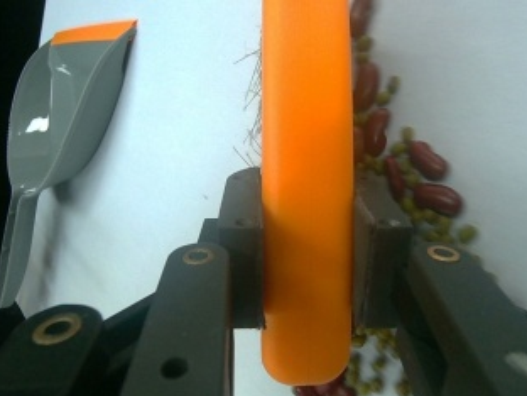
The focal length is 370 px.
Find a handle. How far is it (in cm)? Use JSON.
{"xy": [24, 202], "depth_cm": 30.1}
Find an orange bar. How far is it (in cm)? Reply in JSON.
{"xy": [308, 166], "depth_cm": 7.9}
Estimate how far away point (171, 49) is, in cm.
22.4
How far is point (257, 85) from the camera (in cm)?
17.0
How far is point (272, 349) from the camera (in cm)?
8.5
